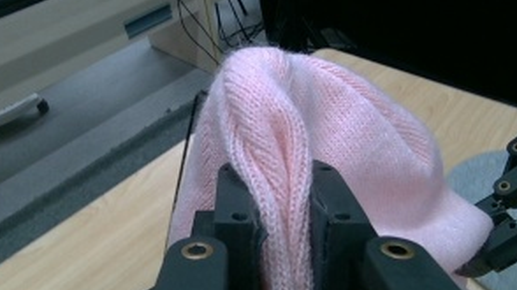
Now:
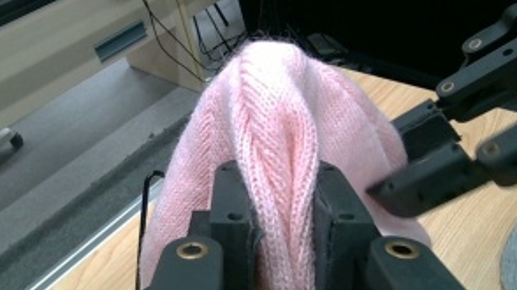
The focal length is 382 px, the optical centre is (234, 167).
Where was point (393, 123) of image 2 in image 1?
moved
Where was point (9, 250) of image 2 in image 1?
[34, 201]
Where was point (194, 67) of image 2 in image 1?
[212, 51]
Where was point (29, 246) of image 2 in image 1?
[52, 199]
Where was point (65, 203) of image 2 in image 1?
[86, 164]
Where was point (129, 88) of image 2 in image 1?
[149, 67]
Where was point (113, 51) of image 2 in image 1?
[140, 29]
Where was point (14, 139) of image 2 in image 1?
[41, 105]
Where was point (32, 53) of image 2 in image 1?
[69, 25]
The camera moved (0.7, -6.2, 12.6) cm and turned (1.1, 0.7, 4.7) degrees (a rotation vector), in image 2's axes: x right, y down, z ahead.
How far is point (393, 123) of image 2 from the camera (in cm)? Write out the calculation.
Same point in image 1: it moved, so can't triangulate
Estimated depth ≈ 16.5 cm
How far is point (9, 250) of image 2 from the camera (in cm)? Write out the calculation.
Same point in image 1: (34, 201)
Lens distortion: small
Without the rotation = (34, 201) rotated by (-1.1, -0.7, -4.7) degrees = (31, 225)
Shift in y = 225 - 250 = -25 px
Pixels from centre = 225 - 167 = 58 px
Depth = (focal length * move down - pixels from centre * move ahead) / shift = (382 * (-6.2) - 58 * 12.6) / (-25) = (-2368.4 - 730.8) / (-25) = -3099.2 / (-25) = 124.0 cm
